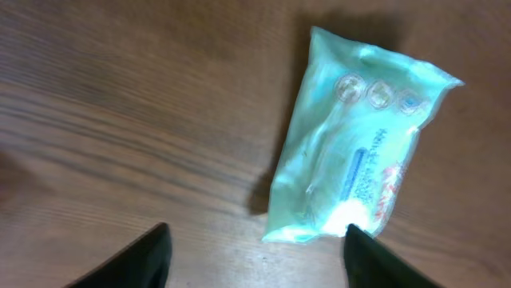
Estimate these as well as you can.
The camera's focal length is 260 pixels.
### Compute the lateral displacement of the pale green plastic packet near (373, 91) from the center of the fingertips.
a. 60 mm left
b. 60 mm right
b

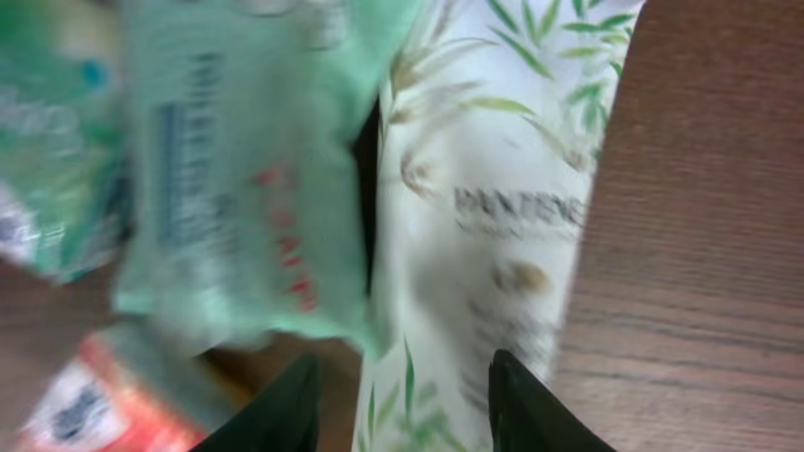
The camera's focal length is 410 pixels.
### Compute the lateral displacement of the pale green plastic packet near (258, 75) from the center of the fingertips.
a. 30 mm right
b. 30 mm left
b

